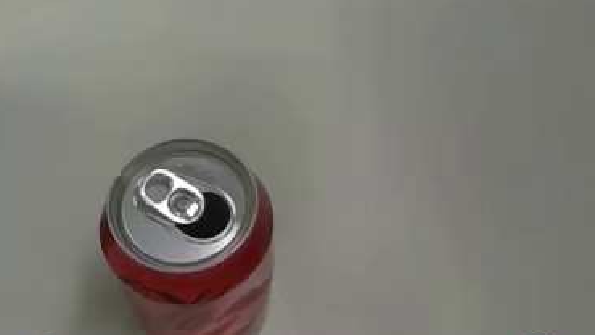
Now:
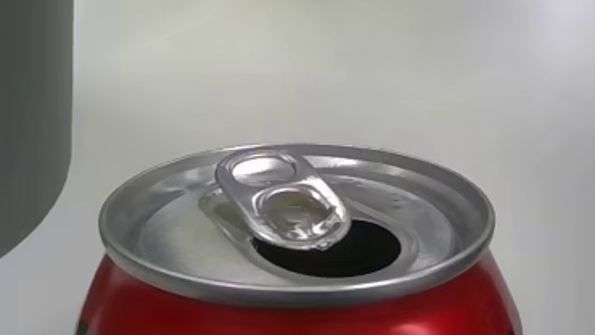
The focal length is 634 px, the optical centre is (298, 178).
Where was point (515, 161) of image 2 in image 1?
[347, 25]
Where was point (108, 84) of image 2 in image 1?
out of view
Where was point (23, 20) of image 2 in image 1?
out of view
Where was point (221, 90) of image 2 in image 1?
[85, 40]
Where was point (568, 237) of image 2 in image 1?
[398, 78]
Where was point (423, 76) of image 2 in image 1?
out of view
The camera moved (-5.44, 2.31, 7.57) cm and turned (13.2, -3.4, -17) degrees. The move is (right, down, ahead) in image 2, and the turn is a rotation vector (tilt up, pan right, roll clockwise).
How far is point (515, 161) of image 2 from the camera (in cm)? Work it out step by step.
Same point in image 1: (347, 25)
Lens distortion: small
Corrected for the turn = (347, 25) rotated by (-13.2, 3.4, 17) degrees = (404, 197)
Parallax in x = 404 - 515 = -111 px
Pixels from centre = 404 - 298 = 106 px
Depth = (focal length * move right - pixels from centre * move ahead) / parallax = (634 * (-5.44) - 106 * 7.57) / (-111) = (-3448.96 - 802.42) / (-111) = -4251.38 / (-111) = 38.3 cm
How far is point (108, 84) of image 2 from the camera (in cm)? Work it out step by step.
Same point in image 1: out of view, so can't triangulate
Depth ≈ 35.7 cm
